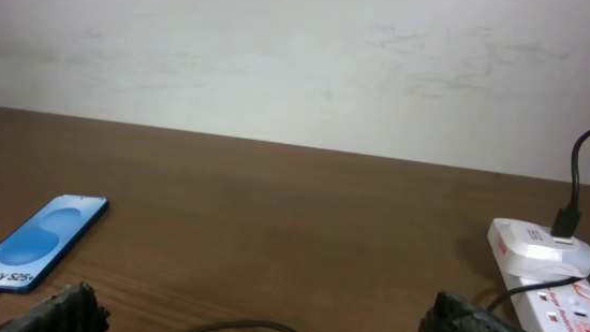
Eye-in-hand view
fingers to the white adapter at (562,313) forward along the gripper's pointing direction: 14.0 cm
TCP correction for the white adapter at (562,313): 23.9 cm to the right, 14.6 cm down
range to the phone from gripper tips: 35.3 cm
